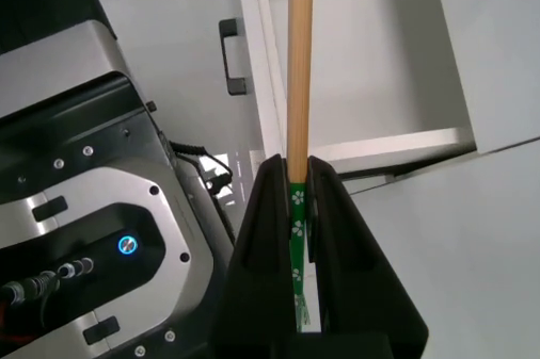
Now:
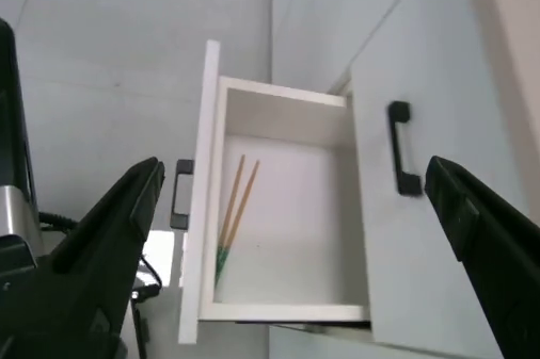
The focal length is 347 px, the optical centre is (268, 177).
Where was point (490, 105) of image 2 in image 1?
out of view
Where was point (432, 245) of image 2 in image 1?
out of view
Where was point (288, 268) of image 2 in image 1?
[360, 119]
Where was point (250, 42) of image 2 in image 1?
out of view
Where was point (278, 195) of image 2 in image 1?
[332, 44]
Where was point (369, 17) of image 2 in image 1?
out of view
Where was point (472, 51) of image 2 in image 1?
out of view
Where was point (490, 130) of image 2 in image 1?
out of view
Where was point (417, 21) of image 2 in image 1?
out of view
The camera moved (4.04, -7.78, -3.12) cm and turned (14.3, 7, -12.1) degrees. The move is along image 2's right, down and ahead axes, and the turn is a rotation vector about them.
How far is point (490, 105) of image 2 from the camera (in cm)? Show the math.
Match in image 1: out of view, so can't triangulate
Depth: about 26.4 cm
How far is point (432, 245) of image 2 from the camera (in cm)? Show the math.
Match in image 1: out of view, so can't triangulate
Depth: about 31.6 cm
